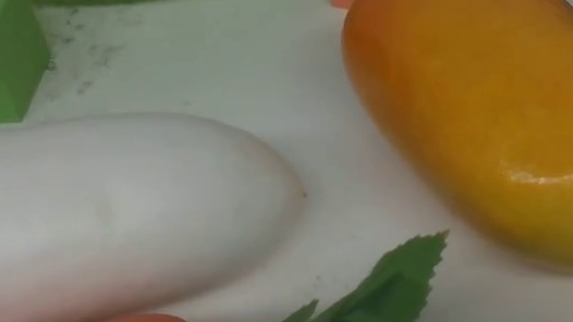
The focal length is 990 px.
More than 30 centimetres between the camera and the spot at (456,206)? Write 1 for yes and 0 for no.
0
Estimate the distance that separates the spot at (523,307) and the spot at (202,81).
The Euclidean distance from the spot at (523,307) to the spot at (202,81) measures 14 centimetres.
what depth is the spot at (202,81) at
Relative to the camera, the spot at (202,81) sits at a depth of 34 centimetres.
Give the depth of the spot at (254,223) relative to the camera.
In this image, the depth of the spot at (254,223) is roughly 26 centimetres.
distance from camera to the spot at (523,307)?
Seen from the camera, the spot at (523,307) lies at a depth of 26 centimetres.
i need the depth for the spot at (12,57)
The depth of the spot at (12,57) is 33 centimetres.
How far away from the viewer does the spot at (376,79) sit?
The spot at (376,79) lies at roughly 27 centimetres from the camera.
What's the distance from my viewpoint to the spot at (241,170)?
Looking through the camera, the spot at (241,170) is about 26 centimetres away.
